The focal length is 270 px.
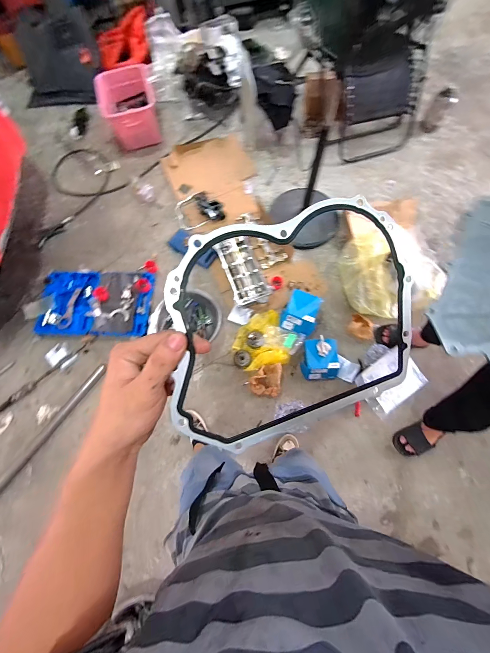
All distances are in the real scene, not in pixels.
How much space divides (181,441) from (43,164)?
2.34m

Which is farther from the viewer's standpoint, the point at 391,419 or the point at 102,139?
the point at 102,139

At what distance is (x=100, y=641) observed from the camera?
250mm

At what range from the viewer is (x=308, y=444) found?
4.592 feet

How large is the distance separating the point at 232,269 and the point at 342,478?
127.8 cm

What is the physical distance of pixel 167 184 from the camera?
199.8 centimetres

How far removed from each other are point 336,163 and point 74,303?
2.07 m

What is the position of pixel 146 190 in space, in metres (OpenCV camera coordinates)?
(-0.695, -0.968, 1.939)

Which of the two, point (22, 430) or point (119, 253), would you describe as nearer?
point (22, 430)

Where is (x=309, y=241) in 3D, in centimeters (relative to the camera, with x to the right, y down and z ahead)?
(40.7, -53.6, 171.8)

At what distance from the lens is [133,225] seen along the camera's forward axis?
1892mm

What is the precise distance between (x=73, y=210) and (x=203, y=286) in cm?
115.6

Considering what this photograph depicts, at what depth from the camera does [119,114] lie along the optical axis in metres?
2.04

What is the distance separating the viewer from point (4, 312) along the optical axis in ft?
5.90

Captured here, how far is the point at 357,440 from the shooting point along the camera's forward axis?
1.41m

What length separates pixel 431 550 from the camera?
1286 mm

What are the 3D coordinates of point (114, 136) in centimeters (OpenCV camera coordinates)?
(-100.6, -146.5, 211.1)

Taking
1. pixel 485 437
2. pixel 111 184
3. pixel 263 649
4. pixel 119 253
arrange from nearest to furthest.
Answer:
pixel 263 649 < pixel 485 437 < pixel 119 253 < pixel 111 184

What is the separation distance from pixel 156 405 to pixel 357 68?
2.32 m

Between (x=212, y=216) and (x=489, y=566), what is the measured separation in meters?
2.34

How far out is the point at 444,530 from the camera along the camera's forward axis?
1310mm

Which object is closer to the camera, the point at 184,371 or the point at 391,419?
the point at 184,371

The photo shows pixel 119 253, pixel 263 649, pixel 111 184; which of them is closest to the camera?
pixel 263 649
